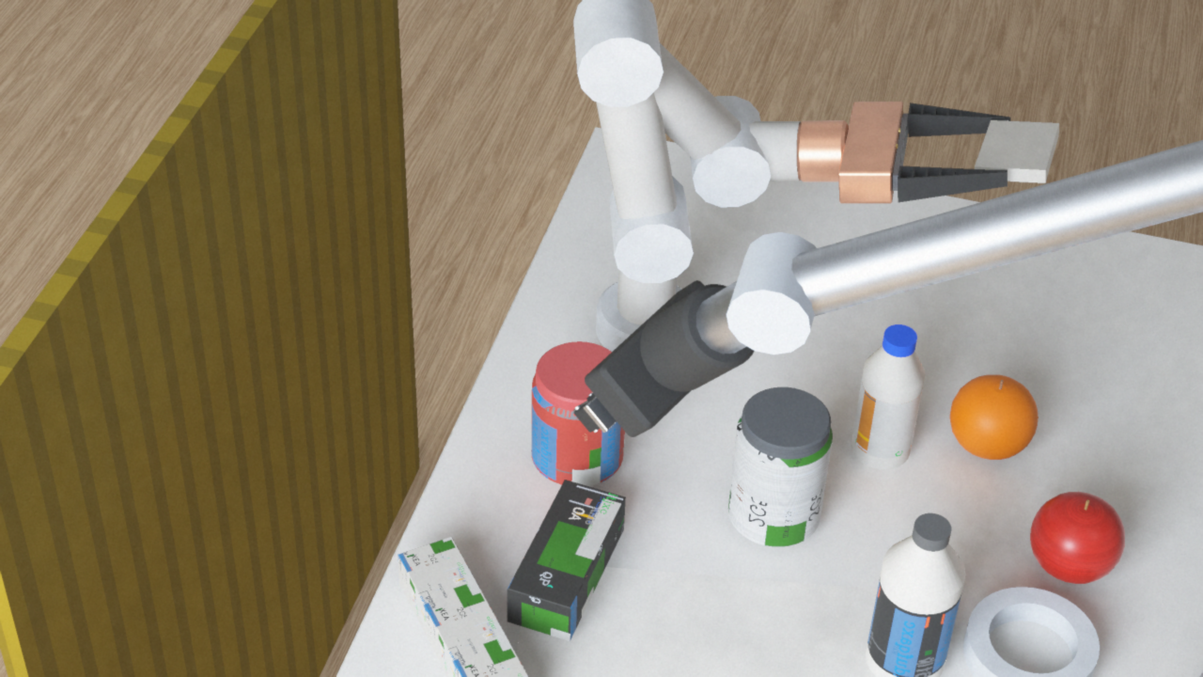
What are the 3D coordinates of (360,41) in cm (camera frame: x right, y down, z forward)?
(-25.6, -31.5, 215.8)

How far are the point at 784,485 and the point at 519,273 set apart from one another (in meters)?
1.348

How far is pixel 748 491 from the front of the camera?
179.3cm

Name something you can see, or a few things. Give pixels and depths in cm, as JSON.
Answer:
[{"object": "tray", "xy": [1019, 149], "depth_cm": 188.6}, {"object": "bottle", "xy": [916, 603], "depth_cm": 164.3}]

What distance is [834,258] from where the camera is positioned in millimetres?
1231

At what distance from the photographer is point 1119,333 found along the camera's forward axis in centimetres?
205.4

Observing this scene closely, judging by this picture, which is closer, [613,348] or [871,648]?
[871,648]

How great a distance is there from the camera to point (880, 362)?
1839 millimetres

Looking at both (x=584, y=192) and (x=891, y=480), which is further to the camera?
(x=584, y=192)

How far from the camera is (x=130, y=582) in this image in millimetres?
1848

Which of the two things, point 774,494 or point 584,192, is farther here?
point 584,192

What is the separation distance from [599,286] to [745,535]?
367 millimetres

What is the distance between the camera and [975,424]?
1876mm

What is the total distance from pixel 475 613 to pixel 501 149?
1664 millimetres

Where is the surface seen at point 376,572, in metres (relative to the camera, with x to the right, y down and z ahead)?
(-0.292, 0.303, 2.634)

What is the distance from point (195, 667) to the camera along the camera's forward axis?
6.770 ft

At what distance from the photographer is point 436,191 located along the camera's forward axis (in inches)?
126.16

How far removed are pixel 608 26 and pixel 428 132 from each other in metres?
1.588
